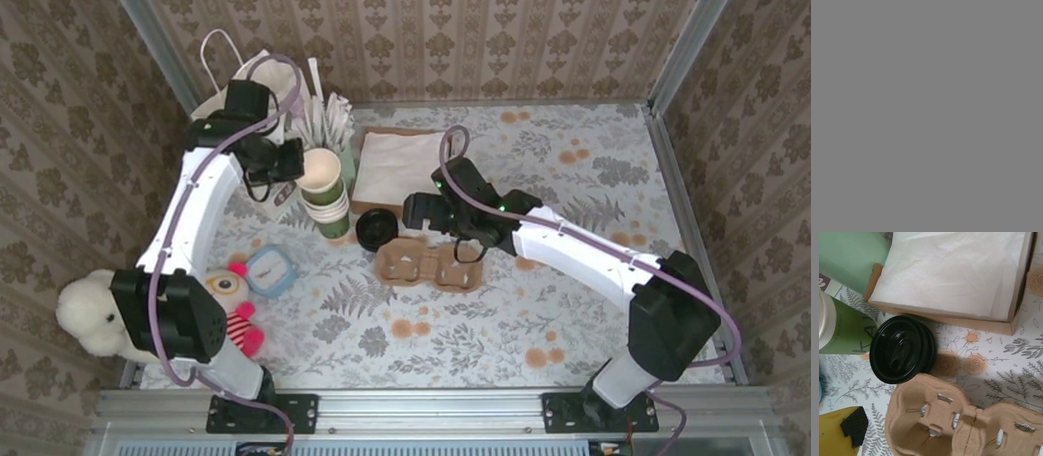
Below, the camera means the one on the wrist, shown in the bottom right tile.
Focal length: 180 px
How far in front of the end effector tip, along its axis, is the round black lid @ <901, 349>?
15.7 cm

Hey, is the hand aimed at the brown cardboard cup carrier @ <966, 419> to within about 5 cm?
no

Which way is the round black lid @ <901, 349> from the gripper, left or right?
left

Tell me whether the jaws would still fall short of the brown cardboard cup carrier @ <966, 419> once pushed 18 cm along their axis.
no

